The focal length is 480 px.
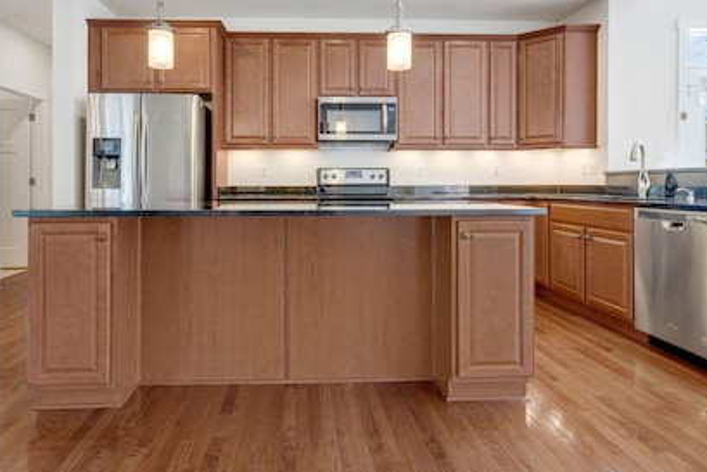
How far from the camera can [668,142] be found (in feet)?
14.5

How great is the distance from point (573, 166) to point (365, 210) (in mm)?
3478

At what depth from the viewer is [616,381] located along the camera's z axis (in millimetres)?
2691

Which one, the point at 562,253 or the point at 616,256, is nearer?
the point at 616,256

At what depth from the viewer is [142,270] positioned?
2358 millimetres

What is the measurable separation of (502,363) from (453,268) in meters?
0.49

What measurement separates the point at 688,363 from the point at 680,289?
43cm

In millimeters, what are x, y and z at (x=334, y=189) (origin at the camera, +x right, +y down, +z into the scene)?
(-196, -468, 4655)

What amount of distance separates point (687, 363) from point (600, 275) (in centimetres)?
81

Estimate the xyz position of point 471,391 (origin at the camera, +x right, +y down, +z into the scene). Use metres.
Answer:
(0.54, 0.71, 2.39)

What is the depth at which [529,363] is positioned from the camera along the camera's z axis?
236 cm

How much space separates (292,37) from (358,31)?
0.70 metres

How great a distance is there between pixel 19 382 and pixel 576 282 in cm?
375

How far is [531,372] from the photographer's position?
7.73ft

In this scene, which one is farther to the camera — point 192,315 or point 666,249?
point 666,249

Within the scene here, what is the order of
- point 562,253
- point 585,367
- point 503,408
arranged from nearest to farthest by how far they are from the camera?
point 503,408 → point 585,367 → point 562,253

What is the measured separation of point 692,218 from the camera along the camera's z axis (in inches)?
111

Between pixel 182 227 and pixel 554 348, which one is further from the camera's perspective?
pixel 554 348

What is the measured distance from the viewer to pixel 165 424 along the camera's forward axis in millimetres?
2069

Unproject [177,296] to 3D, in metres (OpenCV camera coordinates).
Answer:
(-0.89, 0.29, 2.40)

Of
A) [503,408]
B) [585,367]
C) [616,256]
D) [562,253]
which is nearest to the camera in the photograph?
[503,408]

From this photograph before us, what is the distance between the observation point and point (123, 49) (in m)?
3.86

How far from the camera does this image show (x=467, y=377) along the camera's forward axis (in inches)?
91.8
